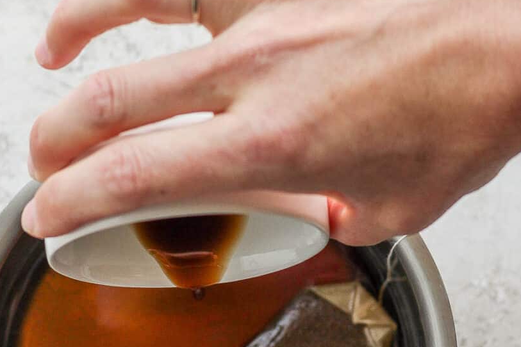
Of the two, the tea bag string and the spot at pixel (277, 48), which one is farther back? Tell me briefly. The tea bag string, by depth.
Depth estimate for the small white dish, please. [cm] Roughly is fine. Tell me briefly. About 36 cm.
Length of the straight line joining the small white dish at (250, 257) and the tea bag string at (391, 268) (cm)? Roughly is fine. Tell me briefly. Just about 6 cm.
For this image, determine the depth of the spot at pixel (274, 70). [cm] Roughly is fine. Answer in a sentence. The spot at pixel (274, 70) sits about 31 cm away.
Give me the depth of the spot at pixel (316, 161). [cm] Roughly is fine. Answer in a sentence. It's roughly 31 cm from the lens.
